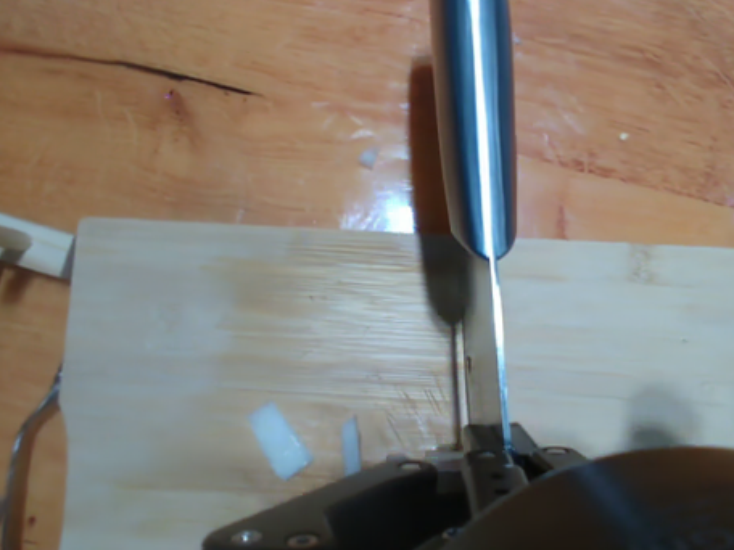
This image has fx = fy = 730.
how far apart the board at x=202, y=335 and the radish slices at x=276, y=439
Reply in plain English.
In the real scene, the board at x=202, y=335 and the radish slices at x=276, y=439 are separated by 5.4 centimetres, point to point.
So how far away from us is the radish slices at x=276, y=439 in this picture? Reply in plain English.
The range from the camera to the radish slices at x=276, y=439 is 29.7 centimetres.
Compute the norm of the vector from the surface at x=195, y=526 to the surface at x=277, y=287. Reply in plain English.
The estimated distance from the surface at x=277, y=287 to the surface at x=195, y=526 is 10.2 centimetres.
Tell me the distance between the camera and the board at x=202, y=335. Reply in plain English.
In this image, the depth of the board at x=202, y=335 is roughly 30.5 centimetres.
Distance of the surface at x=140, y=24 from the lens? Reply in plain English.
The surface at x=140, y=24 lies at roughly 34.3 centimetres from the camera.
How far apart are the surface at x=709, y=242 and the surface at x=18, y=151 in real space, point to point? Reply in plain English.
The 3D distance between the surface at x=709, y=242 and the surface at x=18, y=151 comes to 31.4 centimetres.
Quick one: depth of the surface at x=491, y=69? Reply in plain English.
The photo places the surface at x=491, y=69 at a depth of 19.1 centimetres.
